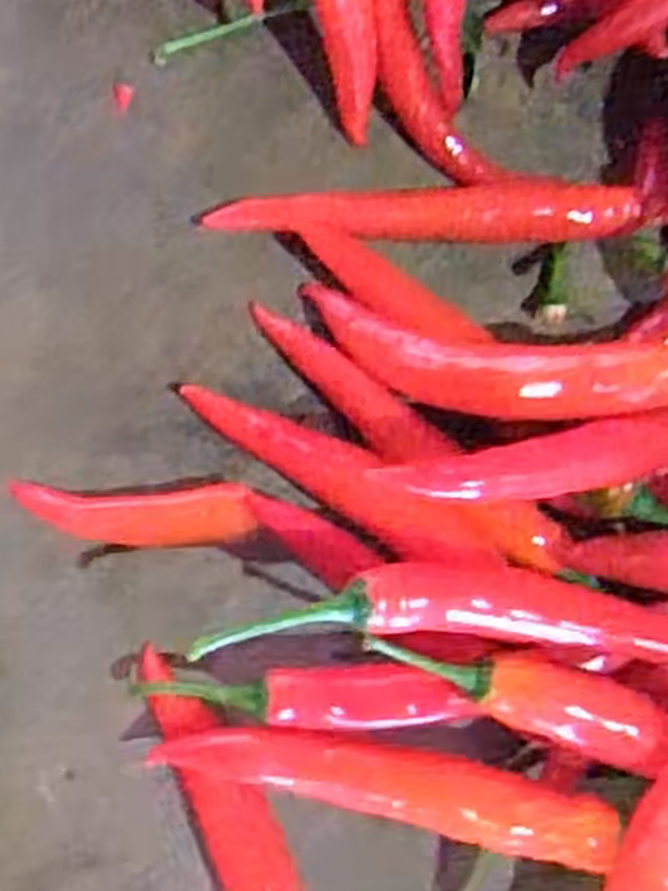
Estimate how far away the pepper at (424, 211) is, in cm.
38.5
